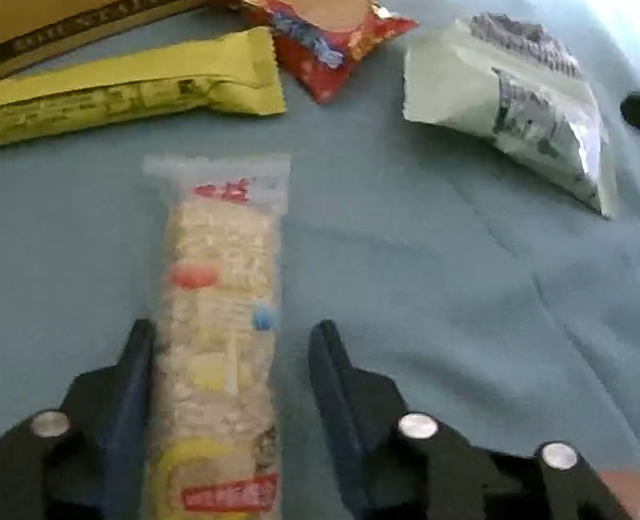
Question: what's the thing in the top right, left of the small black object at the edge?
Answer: it's a pale green and white snack packet with dark printing on it.

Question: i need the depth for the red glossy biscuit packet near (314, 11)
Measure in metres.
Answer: 0.167

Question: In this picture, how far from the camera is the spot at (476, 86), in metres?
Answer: 0.150

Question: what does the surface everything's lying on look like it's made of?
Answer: it looks like blue-grey fabric with some creases in it.

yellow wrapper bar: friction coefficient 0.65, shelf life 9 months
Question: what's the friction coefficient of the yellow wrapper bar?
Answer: 0.65

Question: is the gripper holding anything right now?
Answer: nothing gripped yet, just a clear-wrapped snack bar between its open jaws

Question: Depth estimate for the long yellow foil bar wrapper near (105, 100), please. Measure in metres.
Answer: 0.142

